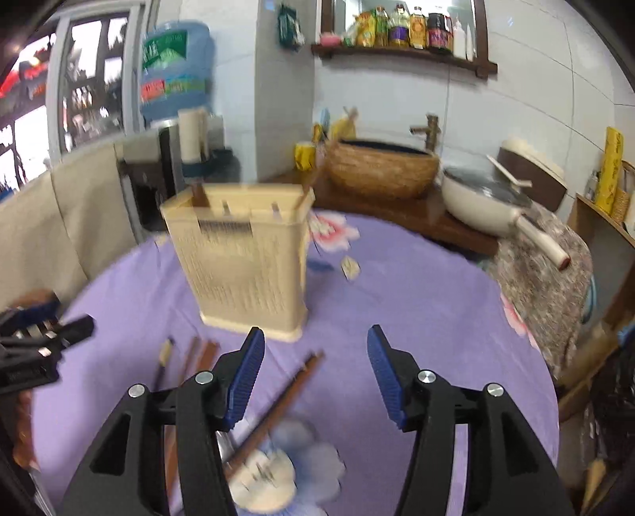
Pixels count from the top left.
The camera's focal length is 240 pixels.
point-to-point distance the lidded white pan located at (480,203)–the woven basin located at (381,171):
26.8 centimeters
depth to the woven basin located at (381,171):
58.8 centimeters
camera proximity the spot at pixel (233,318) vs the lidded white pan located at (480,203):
the spot at pixel (233,318)
